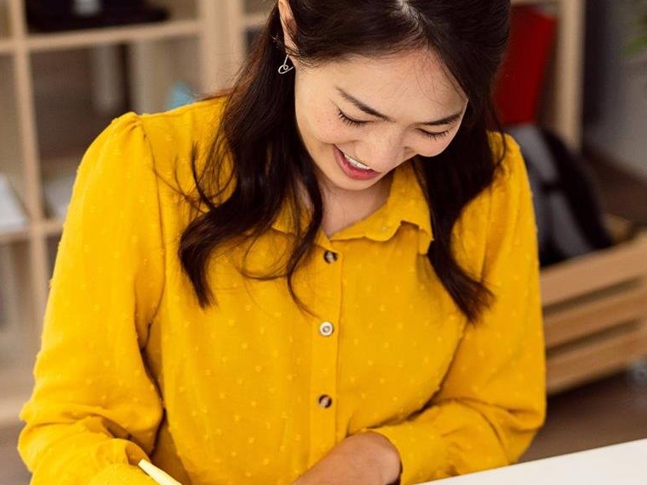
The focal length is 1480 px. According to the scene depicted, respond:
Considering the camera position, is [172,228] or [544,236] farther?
[544,236]

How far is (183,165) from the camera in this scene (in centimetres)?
150

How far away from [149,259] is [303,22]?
0.28 metres

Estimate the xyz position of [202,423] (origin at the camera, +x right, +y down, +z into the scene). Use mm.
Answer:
(-127, 190, 1545)

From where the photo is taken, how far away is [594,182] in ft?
10.6

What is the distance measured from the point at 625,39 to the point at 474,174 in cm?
321

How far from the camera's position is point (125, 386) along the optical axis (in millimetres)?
1480

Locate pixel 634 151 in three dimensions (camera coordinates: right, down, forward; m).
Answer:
(0.99, -0.29, 4.71)

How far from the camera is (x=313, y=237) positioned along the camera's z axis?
1.52 m

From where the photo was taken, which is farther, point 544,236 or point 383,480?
point 544,236

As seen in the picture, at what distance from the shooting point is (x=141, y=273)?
1478mm

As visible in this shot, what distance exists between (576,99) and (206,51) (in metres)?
0.89

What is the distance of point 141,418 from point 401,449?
0.88ft

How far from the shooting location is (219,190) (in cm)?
149

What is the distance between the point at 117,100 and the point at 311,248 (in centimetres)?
443

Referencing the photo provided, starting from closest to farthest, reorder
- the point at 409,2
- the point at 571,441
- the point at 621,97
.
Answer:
1. the point at 409,2
2. the point at 571,441
3. the point at 621,97

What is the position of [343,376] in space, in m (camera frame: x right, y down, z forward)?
(0.02, 0.14, 1.56)

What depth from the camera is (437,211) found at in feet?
5.11

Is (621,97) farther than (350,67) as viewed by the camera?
Yes

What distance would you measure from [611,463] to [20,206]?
1.95m

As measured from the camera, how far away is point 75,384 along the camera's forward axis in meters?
1.45

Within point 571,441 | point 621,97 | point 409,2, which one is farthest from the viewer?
point 621,97

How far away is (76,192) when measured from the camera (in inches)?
59.1
